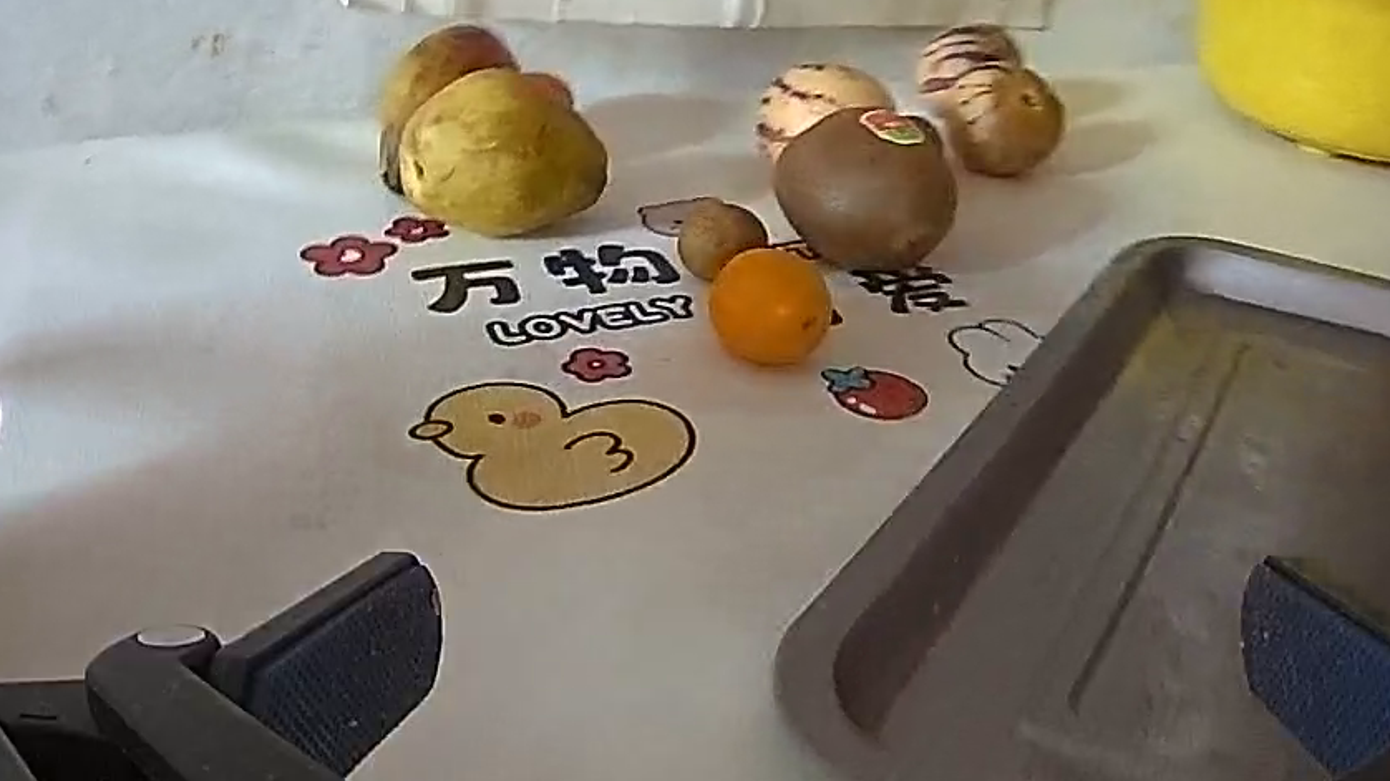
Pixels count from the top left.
If a grasp were aimed at the exact centre of this view, on which side of the gripper would the yellow bowl located at column 1337, row 62 be, right or left? Right
Within the frame, could more equal-width items be lined up side by side to the right of the small round brown fruit located at column 1006, row 121 than to its left? No
If the picture were mirrored horizontally, on which side of the small round brown fruit located at column 1006, row 121 would the small orange located at column 775, row 309 show up, right or left? Right
Where would you grab the metal tray located at column 1024, row 660, its right or left side, to pull it in toward the middle of the image? Left
